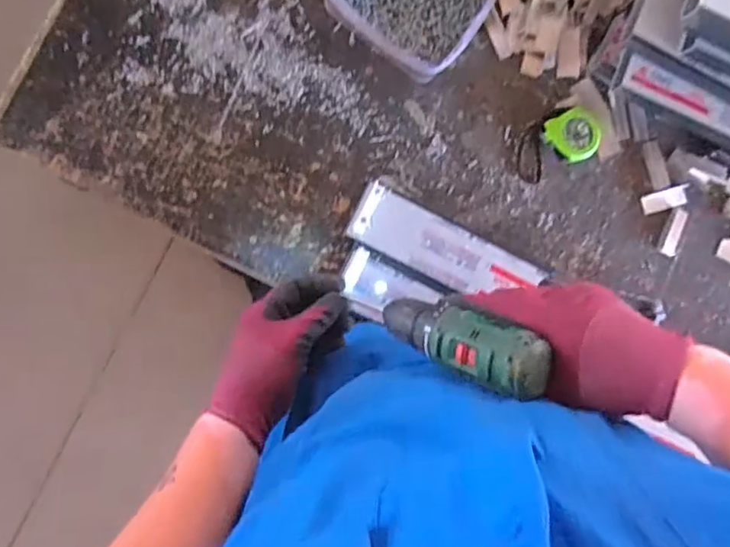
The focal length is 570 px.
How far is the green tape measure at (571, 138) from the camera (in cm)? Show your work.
Endpoints: (551, 116), (592, 157)
Physical size ~ 7.7 cm
Size in the image = sqrt((592 - 551)**2 + (157 - 116)**2) = 58 px
Depth = focal length * physical size / size in the image = 570 * 7.7 / 58 = 75.7 cm
